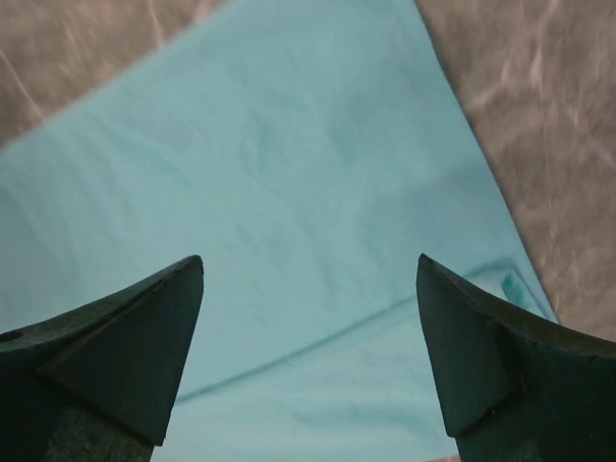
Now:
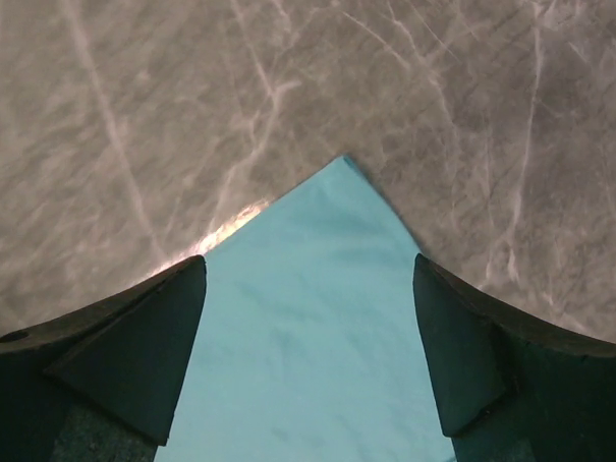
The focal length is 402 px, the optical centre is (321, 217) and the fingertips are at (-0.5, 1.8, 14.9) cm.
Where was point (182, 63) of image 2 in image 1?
out of view
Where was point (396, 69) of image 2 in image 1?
out of view
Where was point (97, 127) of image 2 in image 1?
out of view
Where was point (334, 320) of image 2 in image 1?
[320, 111]
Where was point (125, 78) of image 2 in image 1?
out of view
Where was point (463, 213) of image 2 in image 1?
out of view
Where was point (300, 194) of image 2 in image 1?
out of view
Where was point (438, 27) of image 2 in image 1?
out of view
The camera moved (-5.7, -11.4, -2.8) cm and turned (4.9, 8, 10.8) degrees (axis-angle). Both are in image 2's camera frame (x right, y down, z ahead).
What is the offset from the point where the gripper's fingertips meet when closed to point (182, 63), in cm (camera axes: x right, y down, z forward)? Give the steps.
Match in image 1: out of view, so can't triangulate
Estimated depth ≈ 27.4 cm
Right of the camera = (x − centre x) × depth / focal length = (182 − 321) × 27.4 / 402 = -9.5 cm
Down from the camera = (y − centre y) × depth / focal length = (63 − 217) × 27.4 / 402 = -10.5 cm
From the fingertips = (right, down, depth) − fingertips = (-9.5, -10.5, 27.4) − (-0.5, 1.8, 14.9) = (-9.0, -12.3, 12.5) cm
Would closing now pinch that exact spot? no
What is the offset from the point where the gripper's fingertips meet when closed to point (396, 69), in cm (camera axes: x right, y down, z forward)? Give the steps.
Match in image 1: out of view, so can't triangulate
Estimated depth ≈ 26.0 cm
Right of the camera = (x − centre x) × depth / focal length = (396 − 321) × 26.0 / 402 = 4.9 cm
Down from the camera = (y − centre y) × depth / focal length = (69 − 217) × 26.0 / 402 = -9.6 cm
From the fingertips = (right, down, depth) − fingertips = (4.9, -9.6, 26.0) − (-0.5, 1.8, 14.9) = (5.4, -11.4, 11.1) cm
Would closing now pinch that exact spot? no
